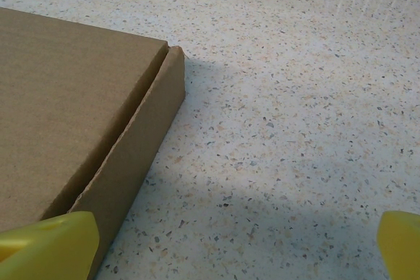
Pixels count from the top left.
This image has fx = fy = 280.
[request] Measure how far the paper box near (65, 103) is from the gripper's fingertips.
[reply] Looks like 4.3 inches.
